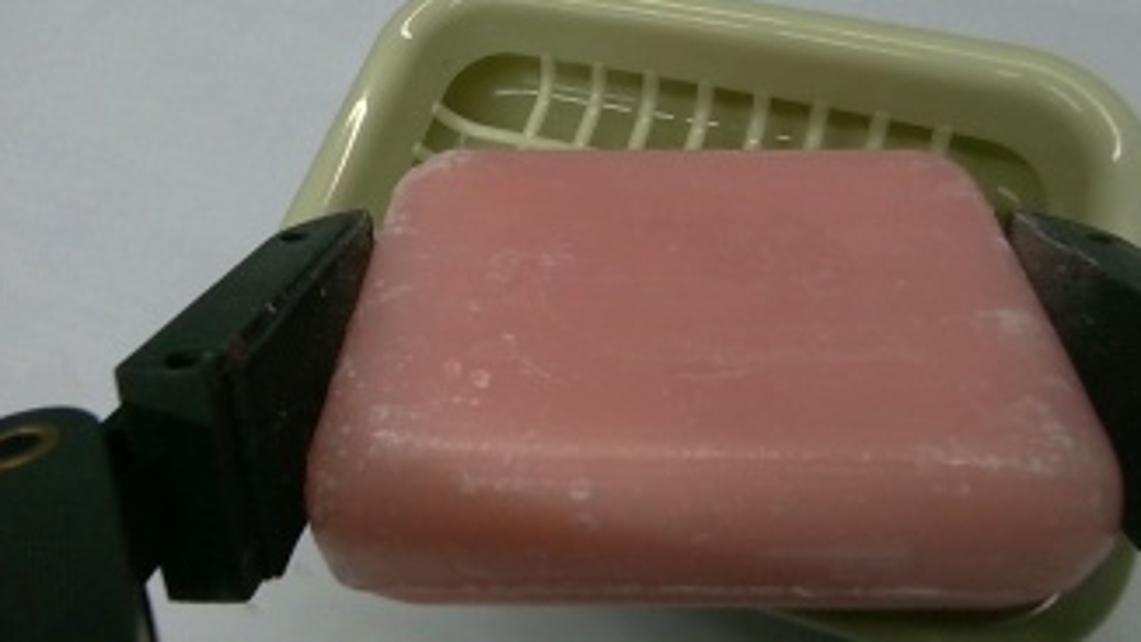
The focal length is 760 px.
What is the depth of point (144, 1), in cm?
19.1
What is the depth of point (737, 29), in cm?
12.3
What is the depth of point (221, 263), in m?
0.156
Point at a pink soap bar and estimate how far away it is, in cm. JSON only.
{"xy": [825, 423], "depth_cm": 6.5}
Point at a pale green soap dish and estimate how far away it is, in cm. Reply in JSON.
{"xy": [521, 57], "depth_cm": 14.0}
